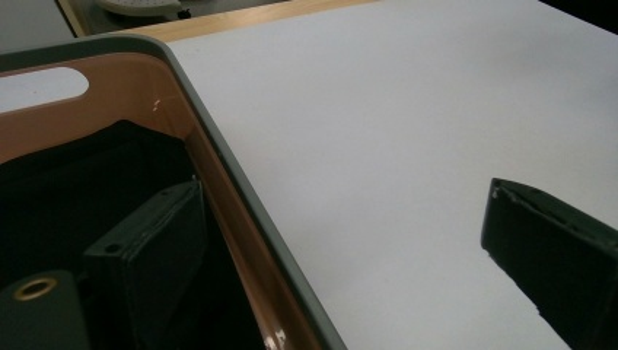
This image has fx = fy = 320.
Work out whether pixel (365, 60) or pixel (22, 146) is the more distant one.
I'd go with pixel (365, 60).
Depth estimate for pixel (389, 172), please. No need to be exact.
It's roughly 27 centimetres from the lens.
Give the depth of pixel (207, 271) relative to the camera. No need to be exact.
Around 20 centimetres.
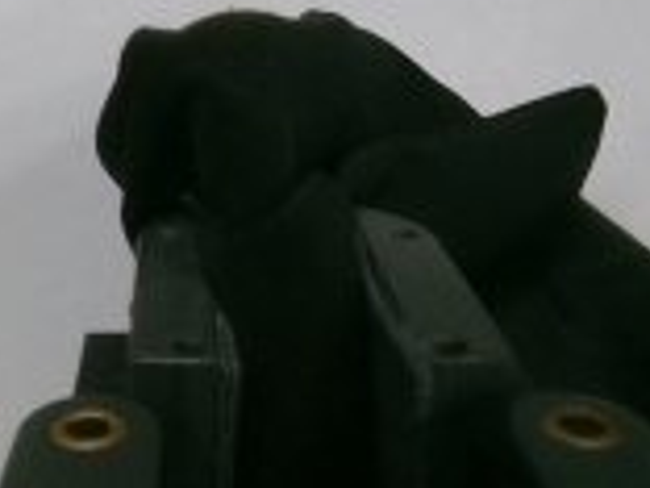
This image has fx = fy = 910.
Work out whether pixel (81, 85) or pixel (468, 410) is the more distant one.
I'd go with pixel (81, 85).
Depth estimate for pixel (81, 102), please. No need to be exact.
It's roughly 22 centimetres from the lens.
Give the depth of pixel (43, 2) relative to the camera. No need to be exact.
Around 24 centimetres.
